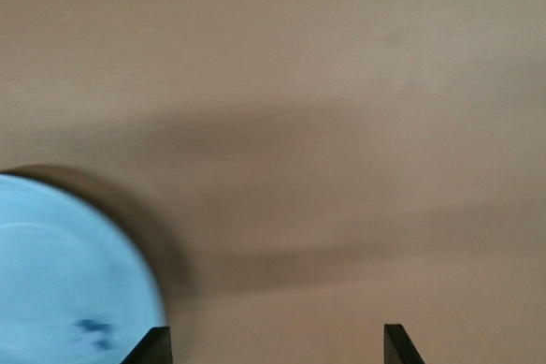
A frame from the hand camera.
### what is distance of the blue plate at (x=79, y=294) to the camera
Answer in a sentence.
The distance from the camera to the blue plate comes out to 25.6 cm.

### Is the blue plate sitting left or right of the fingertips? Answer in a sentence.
To center on the blue plate, the arm must translate left.

